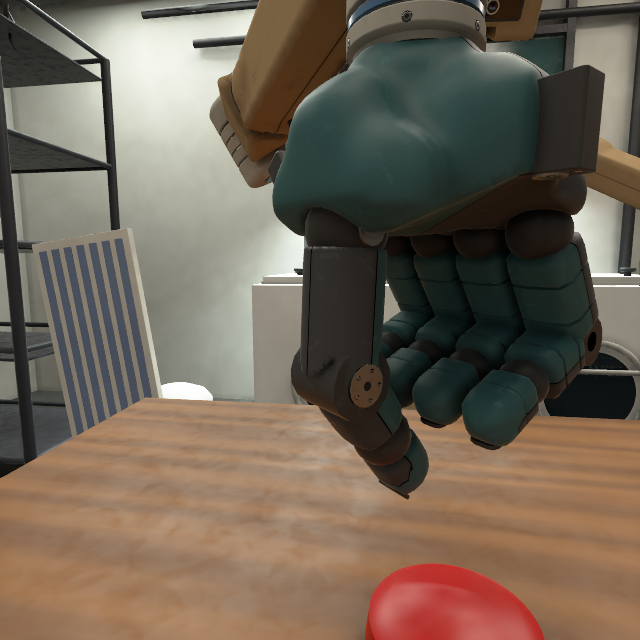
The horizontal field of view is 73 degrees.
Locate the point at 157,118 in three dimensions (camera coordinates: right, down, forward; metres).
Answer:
(-1.187, -1.472, 3.176)

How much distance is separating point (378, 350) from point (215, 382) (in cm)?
333.5

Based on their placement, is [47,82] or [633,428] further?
[47,82]

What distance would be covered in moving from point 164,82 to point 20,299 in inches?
87.99

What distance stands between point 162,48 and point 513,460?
11.856 feet

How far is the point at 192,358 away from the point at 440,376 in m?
3.350

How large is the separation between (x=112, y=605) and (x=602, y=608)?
0.314 m

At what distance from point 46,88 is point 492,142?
413.6 cm

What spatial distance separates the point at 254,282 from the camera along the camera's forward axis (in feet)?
10.582

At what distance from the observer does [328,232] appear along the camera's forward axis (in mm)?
168

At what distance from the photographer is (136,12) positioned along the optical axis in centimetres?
310.1

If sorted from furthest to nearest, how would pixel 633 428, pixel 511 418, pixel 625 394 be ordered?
pixel 625 394 → pixel 633 428 → pixel 511 418

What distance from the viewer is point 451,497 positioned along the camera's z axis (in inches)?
16.07

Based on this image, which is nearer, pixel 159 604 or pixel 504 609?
pixel 504 609

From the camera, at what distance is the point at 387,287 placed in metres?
1.811

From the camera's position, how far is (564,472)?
1.496ft

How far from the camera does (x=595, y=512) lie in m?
0.383

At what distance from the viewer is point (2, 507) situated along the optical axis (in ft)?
1.292

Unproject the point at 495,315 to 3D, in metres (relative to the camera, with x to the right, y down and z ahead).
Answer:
(0.092, -0.002, 0.227)

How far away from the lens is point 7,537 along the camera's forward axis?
1.150 ft

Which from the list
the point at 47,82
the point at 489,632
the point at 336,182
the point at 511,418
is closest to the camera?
the point at 336,182

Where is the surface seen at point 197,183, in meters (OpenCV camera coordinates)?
(-0.900, -1.002, 3.194)

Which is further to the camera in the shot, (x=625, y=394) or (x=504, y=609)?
(x=625, y=394)
